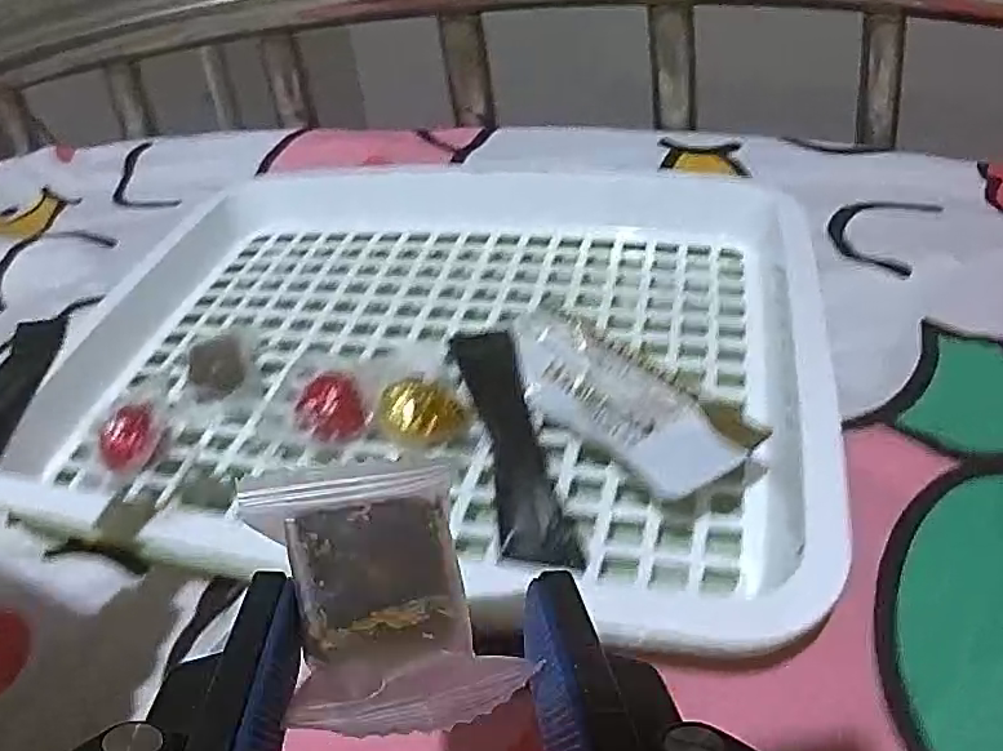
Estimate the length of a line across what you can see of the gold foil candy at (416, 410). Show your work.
Actual span: about 3.2 cm
Endpoints: (379, 403), (467, 421)
Span in pixels = sqrt((467 - 379)^2 + (421 - 403)^2) = 90 px
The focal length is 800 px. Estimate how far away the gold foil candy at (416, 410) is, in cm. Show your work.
Depth = focal length * actual span / span in pixels = 800 * 3.2 / 90 = 28.4 cm
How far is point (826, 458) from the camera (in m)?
0.213
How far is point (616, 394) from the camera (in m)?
0.259
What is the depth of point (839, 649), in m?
0.201
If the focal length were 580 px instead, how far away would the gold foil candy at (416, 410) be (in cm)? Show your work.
Depth = focal length * actual span / span in pixels = 580 * 3.2 / 90 = 20.6 cm
